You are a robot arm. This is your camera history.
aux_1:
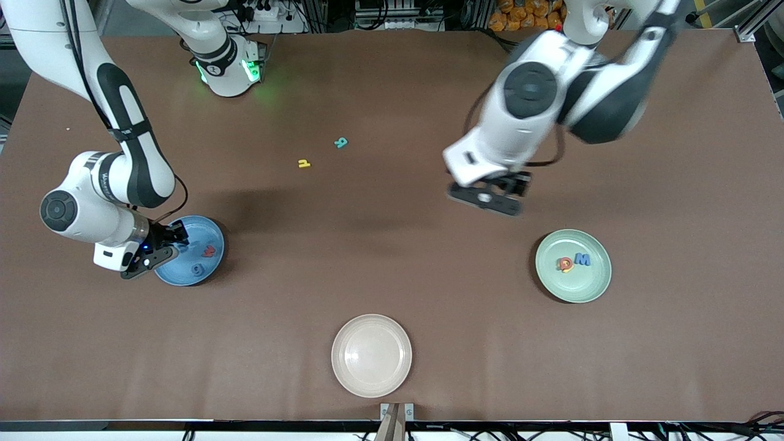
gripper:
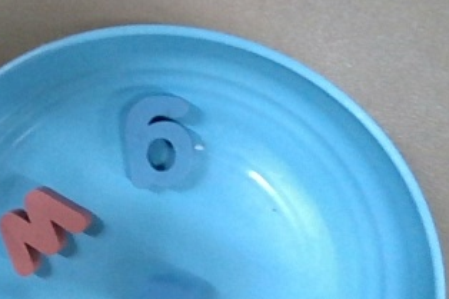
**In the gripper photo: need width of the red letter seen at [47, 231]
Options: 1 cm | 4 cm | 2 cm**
2 cm

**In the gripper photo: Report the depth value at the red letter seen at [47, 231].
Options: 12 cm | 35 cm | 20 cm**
20 cm

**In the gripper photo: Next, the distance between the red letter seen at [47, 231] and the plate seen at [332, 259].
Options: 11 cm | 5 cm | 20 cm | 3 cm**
11 cm

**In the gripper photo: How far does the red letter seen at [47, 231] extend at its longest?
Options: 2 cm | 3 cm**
3 cm

